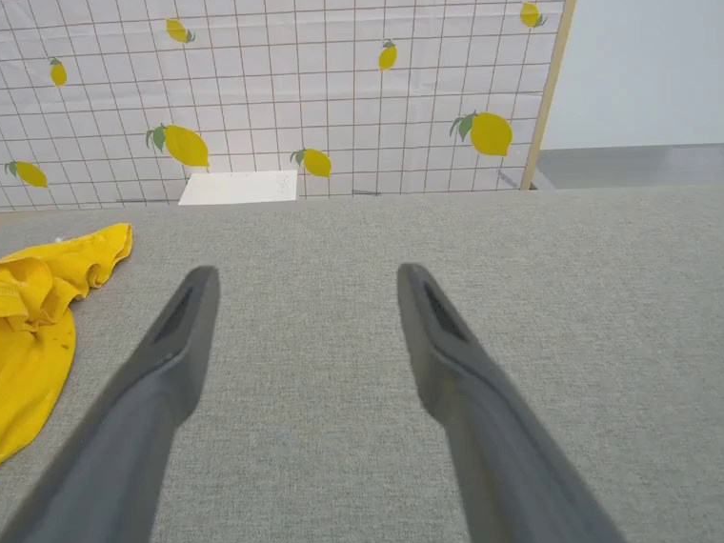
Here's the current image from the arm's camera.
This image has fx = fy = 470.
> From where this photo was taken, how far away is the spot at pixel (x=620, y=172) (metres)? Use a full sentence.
The camera depth at the spot at pixel (x=620, y=172) is 1.255 m.
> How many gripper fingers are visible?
Two fingers
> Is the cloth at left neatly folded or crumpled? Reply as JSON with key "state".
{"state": "crumpled"}
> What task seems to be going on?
The gripper may be about to handle the yellow cloth, but no task is clearly under way.
